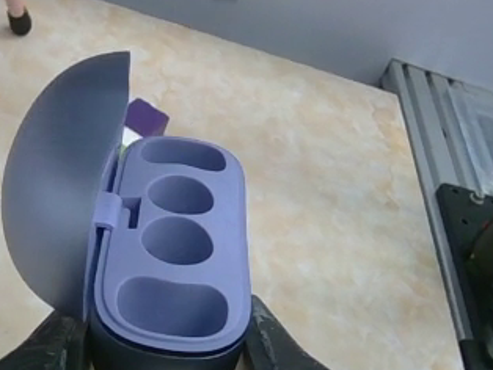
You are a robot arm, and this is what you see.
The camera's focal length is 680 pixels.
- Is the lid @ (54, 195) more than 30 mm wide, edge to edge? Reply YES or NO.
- NO
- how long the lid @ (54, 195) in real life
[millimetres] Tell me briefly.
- 47 mm, roughly.
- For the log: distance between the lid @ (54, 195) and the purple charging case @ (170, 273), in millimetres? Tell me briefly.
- Just about 24 mm.
